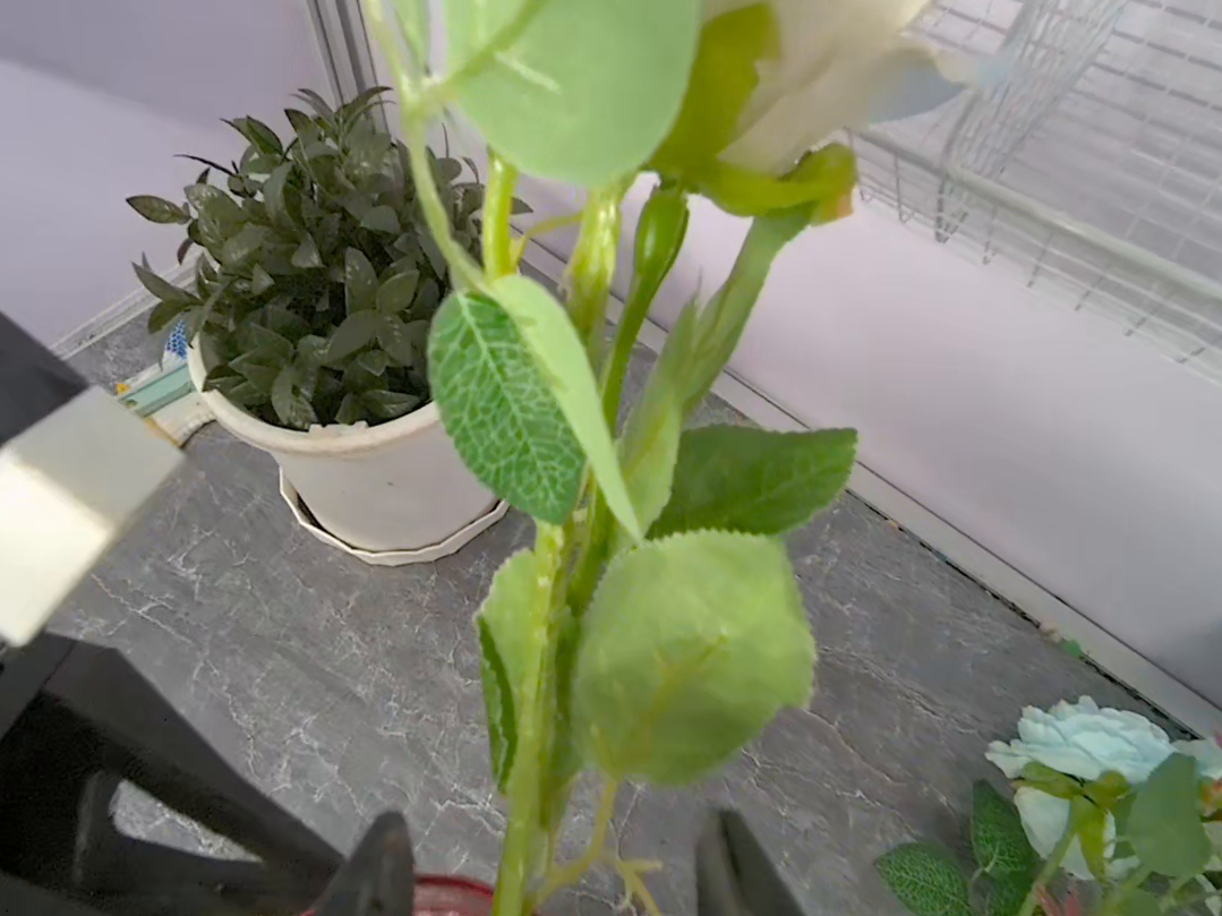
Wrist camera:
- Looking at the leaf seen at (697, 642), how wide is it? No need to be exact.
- Approximately 4 centimetres.
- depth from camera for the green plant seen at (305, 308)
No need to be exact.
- Approximately 37 centimetres.
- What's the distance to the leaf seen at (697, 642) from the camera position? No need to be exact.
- Approximately 11 centimetres.
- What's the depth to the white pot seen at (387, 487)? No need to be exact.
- Approximately 38 centimetres.
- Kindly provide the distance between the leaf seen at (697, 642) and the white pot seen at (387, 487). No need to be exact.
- Approximately 29 centimetres.
